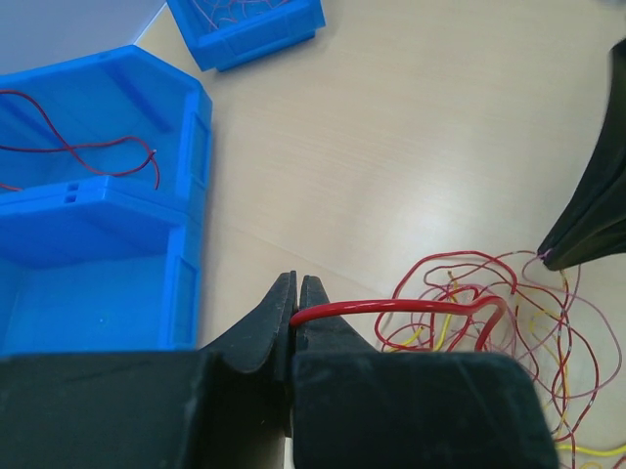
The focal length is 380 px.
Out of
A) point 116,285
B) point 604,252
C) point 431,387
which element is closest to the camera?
point 431,387

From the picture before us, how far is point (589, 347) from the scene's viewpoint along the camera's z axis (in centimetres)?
27.9

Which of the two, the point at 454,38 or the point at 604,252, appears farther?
the point at 454,38

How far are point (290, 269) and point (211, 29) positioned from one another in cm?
34.0

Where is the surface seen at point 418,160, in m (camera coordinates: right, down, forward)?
(0.098, -0.076, 0.367)

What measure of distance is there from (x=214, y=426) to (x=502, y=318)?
0.305m

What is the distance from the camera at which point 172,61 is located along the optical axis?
502 millimetres

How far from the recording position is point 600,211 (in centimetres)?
17.4

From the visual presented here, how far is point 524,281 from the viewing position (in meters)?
0.306

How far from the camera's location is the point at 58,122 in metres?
0.417

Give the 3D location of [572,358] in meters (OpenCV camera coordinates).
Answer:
(0.189, 0.087, 0.279)

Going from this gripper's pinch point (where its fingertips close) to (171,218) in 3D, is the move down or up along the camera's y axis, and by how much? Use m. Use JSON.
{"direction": "up", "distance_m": 0.035}

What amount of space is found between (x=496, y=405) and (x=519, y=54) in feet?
1.488

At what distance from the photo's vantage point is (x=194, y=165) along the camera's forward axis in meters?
0.362

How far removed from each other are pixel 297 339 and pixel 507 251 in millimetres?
284

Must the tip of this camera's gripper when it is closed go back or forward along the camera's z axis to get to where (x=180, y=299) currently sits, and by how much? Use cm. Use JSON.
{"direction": "forward", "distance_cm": 16.3}

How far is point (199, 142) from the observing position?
15.02 inches

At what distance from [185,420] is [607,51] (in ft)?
1.596

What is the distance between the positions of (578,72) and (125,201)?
428 millimetres

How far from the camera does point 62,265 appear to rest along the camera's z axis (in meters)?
0.403

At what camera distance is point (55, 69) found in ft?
1.180

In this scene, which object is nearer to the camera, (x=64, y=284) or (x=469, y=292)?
(x=469, y=292)

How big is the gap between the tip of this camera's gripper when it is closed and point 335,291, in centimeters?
19.0

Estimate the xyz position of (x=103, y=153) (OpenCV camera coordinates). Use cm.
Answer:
(-25.5, -10.3, 45.5)

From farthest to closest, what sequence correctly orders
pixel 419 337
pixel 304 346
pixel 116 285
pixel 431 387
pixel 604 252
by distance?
1. pixel 116 285
2. pixel 419 337
3. pixel 604 252
4. pixel 304 346
5. pixel 431 387

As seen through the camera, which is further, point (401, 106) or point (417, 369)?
point (401, 106)

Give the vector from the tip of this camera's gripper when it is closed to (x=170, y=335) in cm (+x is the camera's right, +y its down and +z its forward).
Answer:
(-10.7, 5.8, 14.6)
